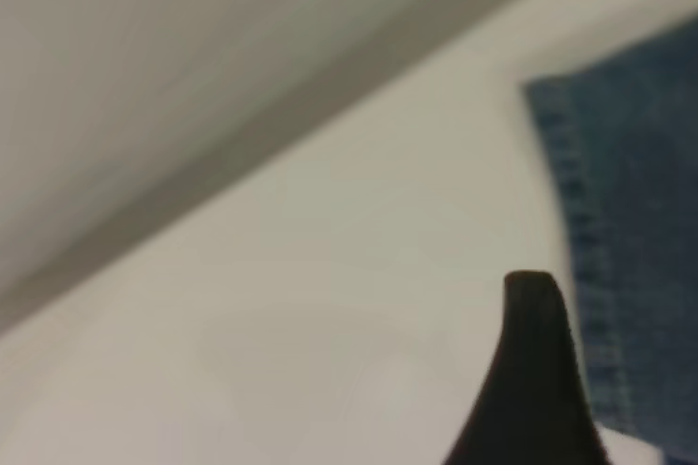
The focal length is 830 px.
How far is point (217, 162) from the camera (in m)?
0.461
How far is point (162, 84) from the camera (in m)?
0.440
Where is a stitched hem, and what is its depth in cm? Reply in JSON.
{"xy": [549, 101], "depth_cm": 38.2}
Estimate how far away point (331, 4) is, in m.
0.429
